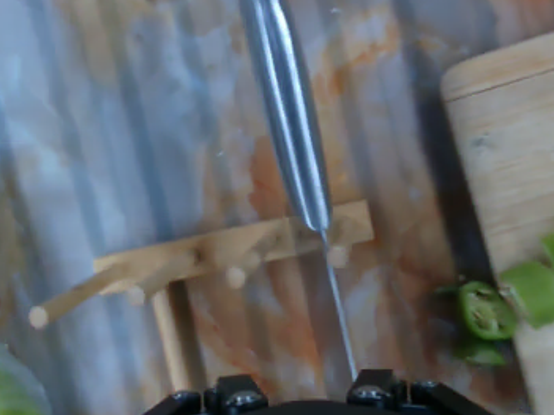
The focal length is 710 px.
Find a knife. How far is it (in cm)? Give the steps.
Location: (273, 49)
Opposite edges: (285, 182), (325, 173)
Size in the image = sqrt((325 - 285)^2 + (182 - 173)^2) = 41 px
Real size: about 1.8 cm
Depth = focal length * real size / size in the image = 710 * 1.8 / 41 = 31.2 cm
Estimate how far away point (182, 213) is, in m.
0.409
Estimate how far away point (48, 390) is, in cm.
42.8
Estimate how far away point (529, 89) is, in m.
0.368
